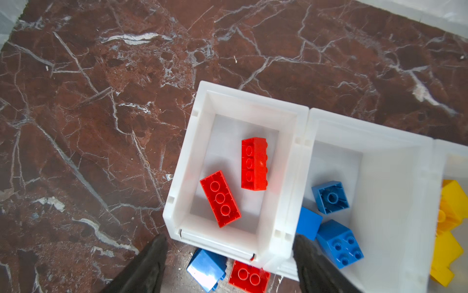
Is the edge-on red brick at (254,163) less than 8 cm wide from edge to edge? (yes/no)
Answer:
Yes
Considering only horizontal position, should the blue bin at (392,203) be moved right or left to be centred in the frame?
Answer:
Left
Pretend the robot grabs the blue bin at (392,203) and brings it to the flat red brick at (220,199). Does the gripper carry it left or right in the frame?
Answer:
Left
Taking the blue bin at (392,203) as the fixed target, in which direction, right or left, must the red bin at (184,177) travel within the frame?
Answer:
Right
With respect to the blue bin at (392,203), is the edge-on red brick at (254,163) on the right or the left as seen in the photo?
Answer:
Left
